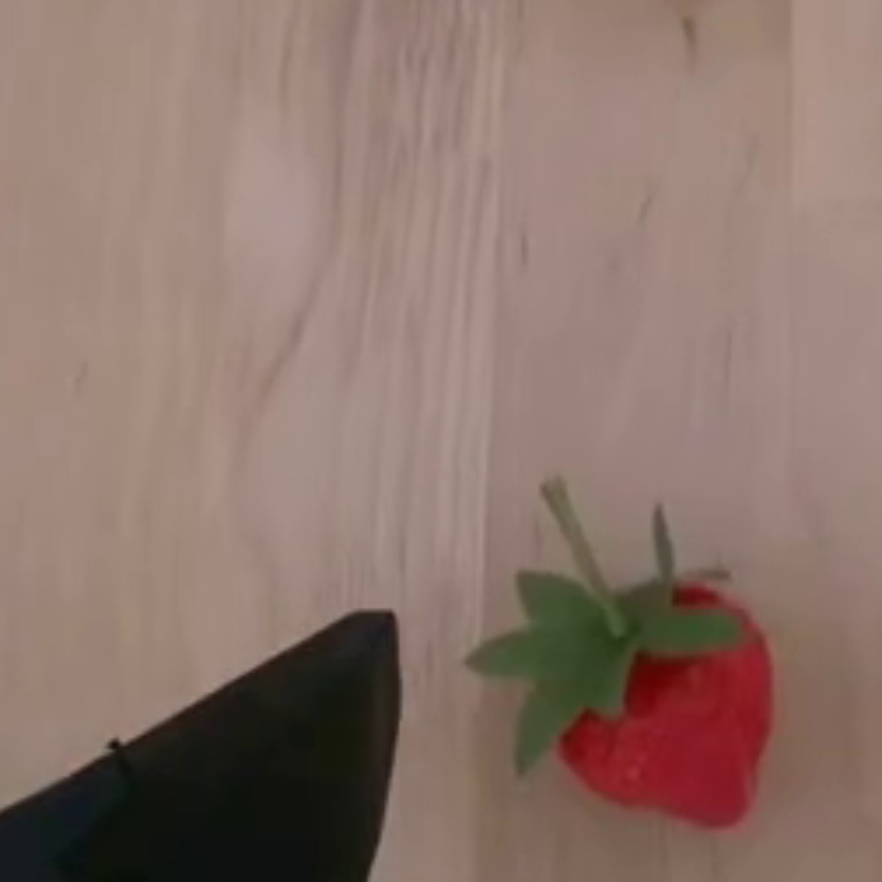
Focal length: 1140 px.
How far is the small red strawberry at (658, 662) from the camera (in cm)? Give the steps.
Actual size ≈ 3.4 cm
Edges: (529, 621), (773, 699)
Apparent size = √((773 - 529)² + (699 - 621)²) = 256 px
Depth = focal length · actual size / apparent size = 1140 · 3.4 / 256 = 15.1 cm
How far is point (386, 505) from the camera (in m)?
0.179
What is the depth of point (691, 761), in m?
0.142
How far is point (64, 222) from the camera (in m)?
0.190
